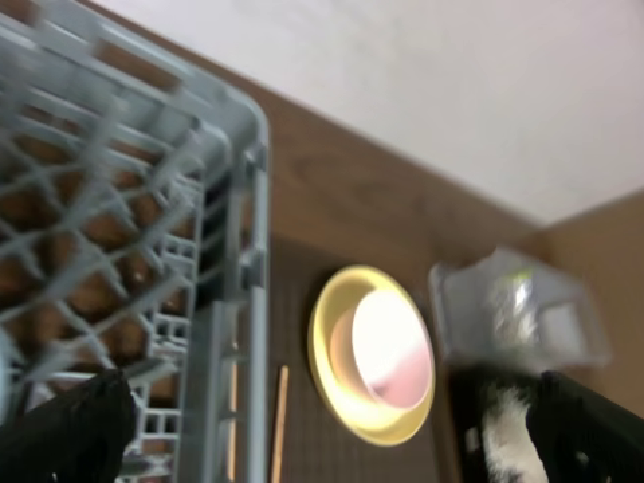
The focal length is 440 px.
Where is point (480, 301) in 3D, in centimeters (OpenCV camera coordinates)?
(24.2, 9.1, 65.9)

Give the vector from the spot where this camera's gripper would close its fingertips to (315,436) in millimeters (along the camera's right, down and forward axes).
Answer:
(-6, 144, 300)

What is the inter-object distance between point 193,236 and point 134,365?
0.116 metres

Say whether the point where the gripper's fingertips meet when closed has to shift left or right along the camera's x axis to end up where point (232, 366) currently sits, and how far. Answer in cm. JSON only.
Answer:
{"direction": "left", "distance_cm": 5.9}

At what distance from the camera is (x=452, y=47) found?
51.9 centimetres

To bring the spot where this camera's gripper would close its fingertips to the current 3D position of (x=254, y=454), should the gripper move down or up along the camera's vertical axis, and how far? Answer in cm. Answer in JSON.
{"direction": "down", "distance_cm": 8.8}

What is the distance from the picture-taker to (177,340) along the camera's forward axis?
0.330 metres

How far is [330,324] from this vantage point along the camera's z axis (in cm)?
44.2

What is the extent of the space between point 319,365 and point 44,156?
0.284m

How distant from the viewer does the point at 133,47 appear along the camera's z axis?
0.303 m

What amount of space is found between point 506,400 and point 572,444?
2.088 ft

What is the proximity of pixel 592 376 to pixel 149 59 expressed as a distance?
40.03 inches

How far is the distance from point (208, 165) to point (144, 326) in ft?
0.516

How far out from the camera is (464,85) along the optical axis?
58.1cm

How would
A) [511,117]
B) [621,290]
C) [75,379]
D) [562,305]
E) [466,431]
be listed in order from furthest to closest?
[621,290] > [562,305] > [511,117] > [466,431] > [75,379]

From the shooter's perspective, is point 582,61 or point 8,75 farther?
point 582,61

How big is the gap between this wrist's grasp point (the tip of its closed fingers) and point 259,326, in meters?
0.193

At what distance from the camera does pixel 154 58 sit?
31.3cm

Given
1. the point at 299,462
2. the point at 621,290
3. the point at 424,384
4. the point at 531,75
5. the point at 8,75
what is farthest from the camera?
the point at 621,290

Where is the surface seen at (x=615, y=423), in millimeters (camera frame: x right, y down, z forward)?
(48, 30, 70)

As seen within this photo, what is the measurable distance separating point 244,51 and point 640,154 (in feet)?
2.526

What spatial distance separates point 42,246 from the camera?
29.2 cm

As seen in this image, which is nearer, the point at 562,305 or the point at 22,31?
the point at 22,31

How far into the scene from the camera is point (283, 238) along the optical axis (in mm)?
464

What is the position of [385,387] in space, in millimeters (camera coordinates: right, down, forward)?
(68, 154, 461)

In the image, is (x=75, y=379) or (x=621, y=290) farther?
(x=621, y=290)

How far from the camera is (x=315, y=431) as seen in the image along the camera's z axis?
398 millimetres
